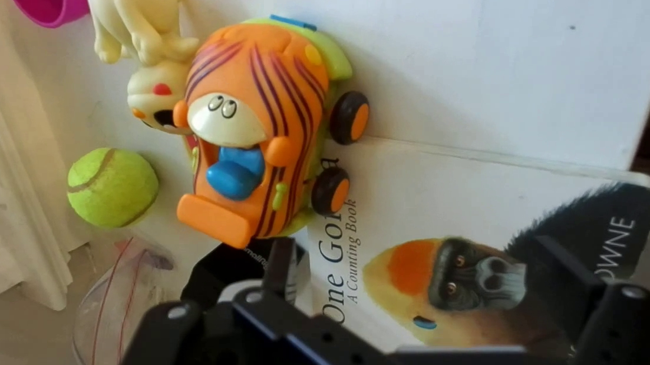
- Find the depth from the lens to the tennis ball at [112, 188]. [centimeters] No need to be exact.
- 33 cm
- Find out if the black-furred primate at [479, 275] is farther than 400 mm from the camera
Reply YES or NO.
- NO
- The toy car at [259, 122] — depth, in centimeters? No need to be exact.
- 21 cm
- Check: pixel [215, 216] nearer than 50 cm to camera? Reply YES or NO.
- YES
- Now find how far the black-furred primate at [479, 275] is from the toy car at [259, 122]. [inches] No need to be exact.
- 6 in
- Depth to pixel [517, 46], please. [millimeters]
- 199 mm
